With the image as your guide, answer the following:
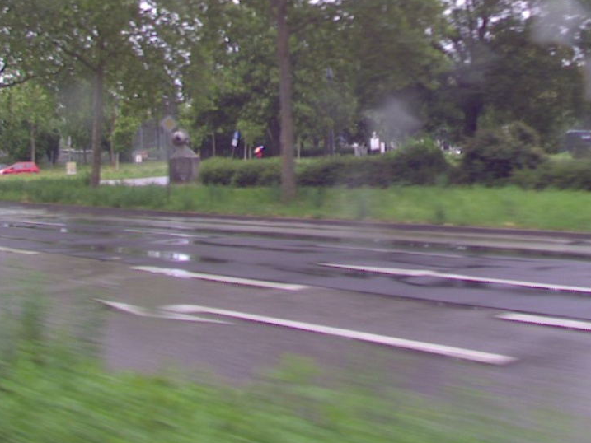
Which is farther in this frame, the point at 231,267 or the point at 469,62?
the point at 469,62

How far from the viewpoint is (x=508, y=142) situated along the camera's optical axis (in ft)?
92.6

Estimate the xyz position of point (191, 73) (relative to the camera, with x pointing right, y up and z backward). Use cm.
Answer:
(-408, 574, -3288)

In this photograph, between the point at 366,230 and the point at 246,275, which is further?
the point at 366,230

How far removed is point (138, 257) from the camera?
13.1 meters

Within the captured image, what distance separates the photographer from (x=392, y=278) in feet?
33.1

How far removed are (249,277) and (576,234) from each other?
690 centimetres

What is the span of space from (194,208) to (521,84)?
13.0m

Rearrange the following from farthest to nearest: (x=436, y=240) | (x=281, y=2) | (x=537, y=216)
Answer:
(x=281, y=2)
(x=436, y=240)
(x=537, y=216)

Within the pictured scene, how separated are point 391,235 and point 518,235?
11.7 feet

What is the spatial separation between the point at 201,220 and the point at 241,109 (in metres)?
34.1

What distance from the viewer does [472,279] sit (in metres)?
9.83

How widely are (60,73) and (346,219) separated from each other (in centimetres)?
2353

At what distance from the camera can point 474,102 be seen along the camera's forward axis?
28.6m

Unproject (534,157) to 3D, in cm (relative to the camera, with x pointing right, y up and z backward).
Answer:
(836, 215, -2804)

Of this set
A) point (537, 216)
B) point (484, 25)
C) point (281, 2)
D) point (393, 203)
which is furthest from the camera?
point (484, 25)

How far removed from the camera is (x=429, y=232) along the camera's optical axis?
16.8 m

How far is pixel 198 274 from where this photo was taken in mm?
11219

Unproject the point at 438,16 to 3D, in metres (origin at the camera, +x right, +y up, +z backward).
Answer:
(3.65, 5.07, -20.40)

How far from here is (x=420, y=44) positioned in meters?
20.7

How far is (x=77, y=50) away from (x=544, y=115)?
71.5 ft

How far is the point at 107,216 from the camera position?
2683cm

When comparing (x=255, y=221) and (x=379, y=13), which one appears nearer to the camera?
(x=255, y=221)
